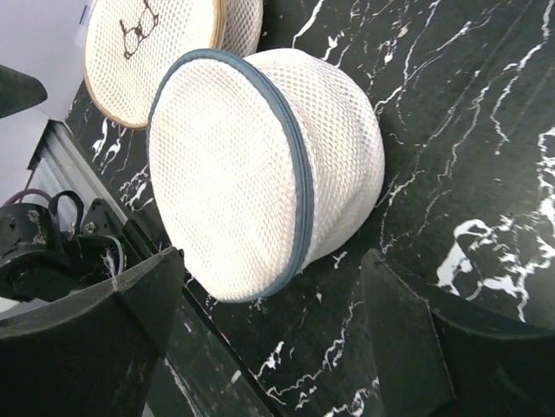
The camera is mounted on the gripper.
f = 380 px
whats the distance gripper tips -> the bag @ (264, 132)
In centimetres, please. -> 7.2 cm
After going 20 cm forward, am I still short of the blue-grey zipper @ (254, 76)? Yes or no? -> No
